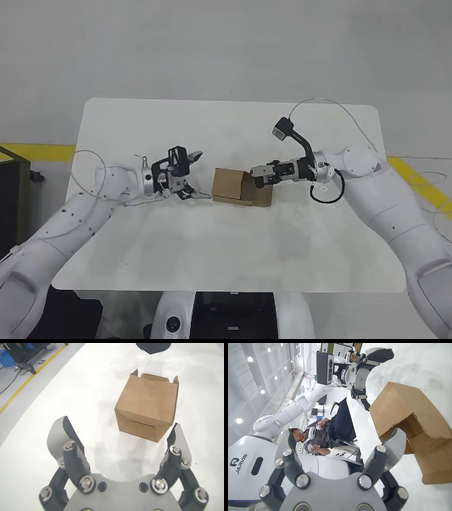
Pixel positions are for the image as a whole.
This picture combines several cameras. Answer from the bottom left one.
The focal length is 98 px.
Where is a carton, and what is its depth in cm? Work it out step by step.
Position in the image: (146, 407)
Edge pixels: (117, 402), (175, 410)
Span in the image = √((175 − 117)² + (410 − 402)²) = 59 px
Physical span ≈ 8.1 cm
Depth = focal length × physical span / span in the image = 98 × 8.1 / 59 = 13.5 cm
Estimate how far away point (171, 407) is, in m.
0.13
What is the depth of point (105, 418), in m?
0.22
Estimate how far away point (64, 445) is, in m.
0.07
